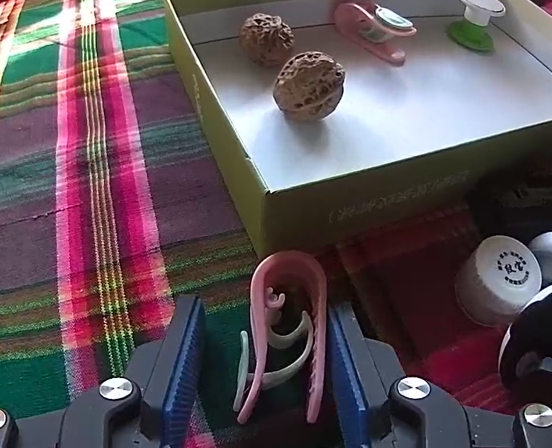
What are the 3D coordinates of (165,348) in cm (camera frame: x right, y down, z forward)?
(-2.6, 2.9, 9.5)

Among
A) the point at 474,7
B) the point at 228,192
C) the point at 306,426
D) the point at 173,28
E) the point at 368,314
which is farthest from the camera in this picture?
the point at 474,7

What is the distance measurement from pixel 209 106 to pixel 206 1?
0.294ft

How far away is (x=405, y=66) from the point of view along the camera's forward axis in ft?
0.712

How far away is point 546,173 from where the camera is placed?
0.148 metres

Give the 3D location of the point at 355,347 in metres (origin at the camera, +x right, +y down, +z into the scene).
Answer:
(0.018, 0.029, 0.095)

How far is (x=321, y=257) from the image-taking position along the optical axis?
5.64 inches

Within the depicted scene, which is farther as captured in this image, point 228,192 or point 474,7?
point 474,7

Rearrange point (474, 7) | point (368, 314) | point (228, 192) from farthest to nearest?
point (474, 7), point (228, 192), point (368, 314)

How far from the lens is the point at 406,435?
2.82 inches

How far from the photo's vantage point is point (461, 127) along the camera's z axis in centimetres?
18.9

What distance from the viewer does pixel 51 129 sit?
7.01 inches

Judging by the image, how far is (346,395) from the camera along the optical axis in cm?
8.7

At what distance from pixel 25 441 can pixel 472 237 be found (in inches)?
6.12

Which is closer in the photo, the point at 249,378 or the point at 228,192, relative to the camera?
the point at 249,378

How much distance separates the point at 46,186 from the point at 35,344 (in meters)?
0.069

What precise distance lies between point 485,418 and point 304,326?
0.209 ft

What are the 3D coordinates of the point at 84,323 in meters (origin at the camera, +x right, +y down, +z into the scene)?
(-0.061, 0.032, 0.125)

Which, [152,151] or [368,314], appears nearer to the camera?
[368,314]

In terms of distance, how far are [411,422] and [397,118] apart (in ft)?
0.486

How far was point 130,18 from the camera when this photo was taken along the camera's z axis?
0.787ft

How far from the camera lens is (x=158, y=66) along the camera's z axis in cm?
20.6
